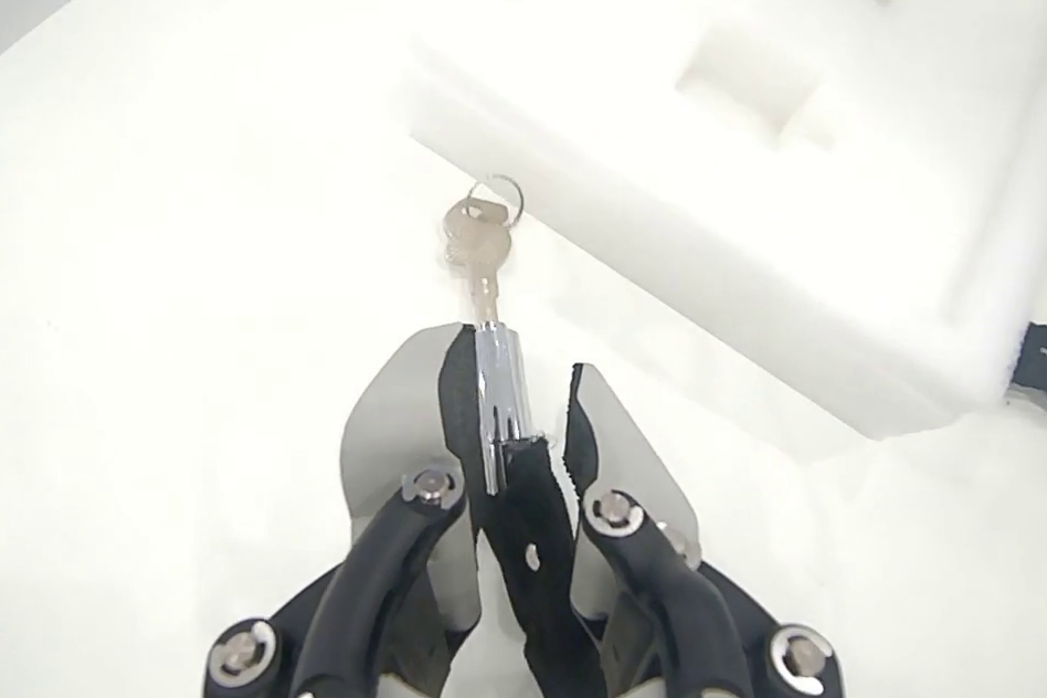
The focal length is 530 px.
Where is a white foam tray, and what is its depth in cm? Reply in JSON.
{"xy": [783, 50], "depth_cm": 17.8}
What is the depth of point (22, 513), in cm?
14.3
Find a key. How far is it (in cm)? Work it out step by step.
Position in the image: (479, 240)
Edge pixels: (451, 263), (506, 257)
Size in pixels = sqrt((506 - 451)^2 + (263 - 257)^2) = 55 px
Real size: about 1.8 cm
Depth = focal length * real size / size in pixels = 530 * 1.8 / 55 = 17.3 cm
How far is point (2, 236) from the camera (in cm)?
16.1
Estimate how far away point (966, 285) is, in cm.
15.6
